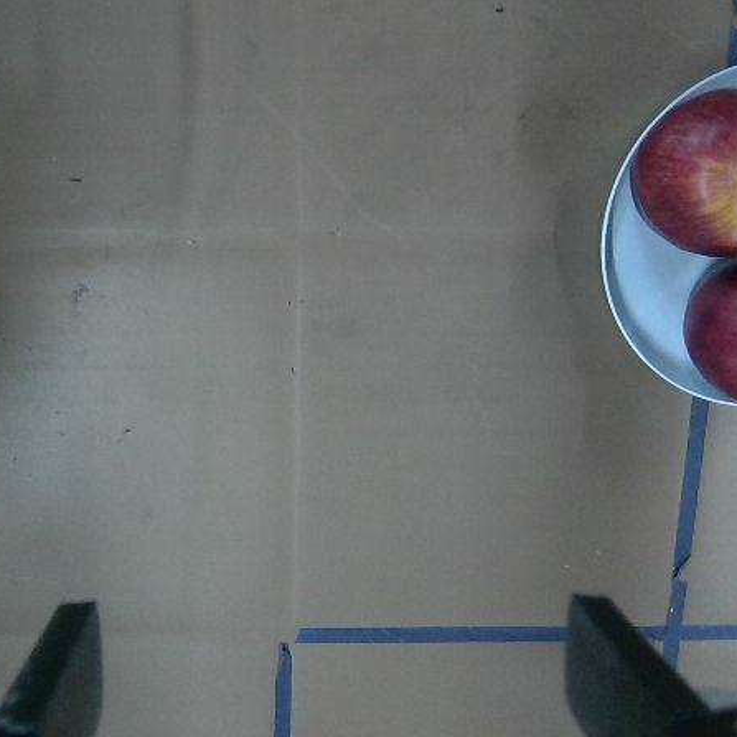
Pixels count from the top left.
gripper left or right of the plate located at [652, 276]?
A. right
B. left
=> B
Relative to the gripper, is the apple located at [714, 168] on the right or the left in this photo?
A. right
B. left
=> A
Is the gripper's fingertip position past the plate located at [652, 276] after moving 5.1 inches forward?
A. Yes
B. No
=> B
